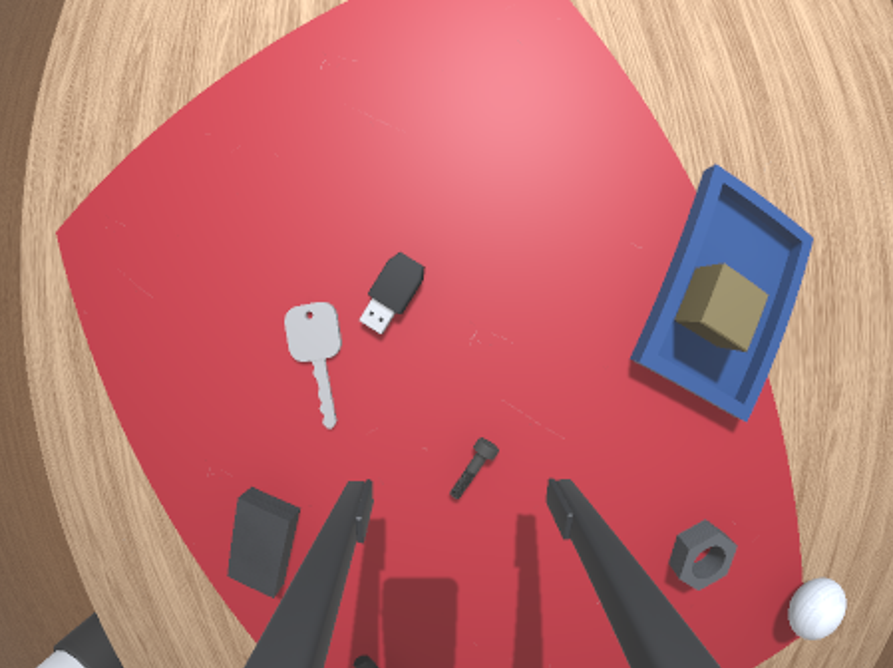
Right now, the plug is 9 centimetres from the gripper tips.
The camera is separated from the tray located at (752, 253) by 17 centimetres.
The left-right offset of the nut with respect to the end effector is 14 centimetres to the right.
